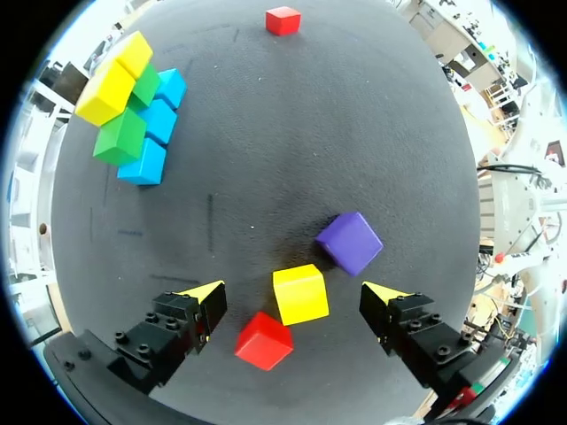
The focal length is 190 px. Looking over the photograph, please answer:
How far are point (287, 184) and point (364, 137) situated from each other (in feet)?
0.263

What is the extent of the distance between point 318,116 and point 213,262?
14.4cm

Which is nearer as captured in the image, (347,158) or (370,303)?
(370,303)

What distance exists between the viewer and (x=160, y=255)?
124 mm

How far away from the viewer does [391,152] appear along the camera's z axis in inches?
5.71

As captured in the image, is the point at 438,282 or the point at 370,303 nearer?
the point at 370,303

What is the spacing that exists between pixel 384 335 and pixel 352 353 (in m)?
0.098

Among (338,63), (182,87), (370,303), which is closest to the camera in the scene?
(370,303)

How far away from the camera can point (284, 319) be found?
0.102m

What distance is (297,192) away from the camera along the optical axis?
0.136m

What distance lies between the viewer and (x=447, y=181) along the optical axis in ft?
0.501

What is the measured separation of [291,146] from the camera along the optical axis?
0.447ft

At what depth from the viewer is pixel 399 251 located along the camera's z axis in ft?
0.468

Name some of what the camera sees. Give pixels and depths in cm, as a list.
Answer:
- loose yellow cube [299,295]: 10.4 cm
- red cube [263,340]: 10.2 cm
- purple cube [349,243]: 10.7 cm

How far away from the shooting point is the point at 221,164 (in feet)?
0.430

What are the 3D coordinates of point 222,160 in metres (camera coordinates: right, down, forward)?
(-0.053, -0.043, 0.131)

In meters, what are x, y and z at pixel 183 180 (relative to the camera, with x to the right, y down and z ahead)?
(-0.085, -0.029, 0.128)

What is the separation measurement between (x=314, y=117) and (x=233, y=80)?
3.40 inches
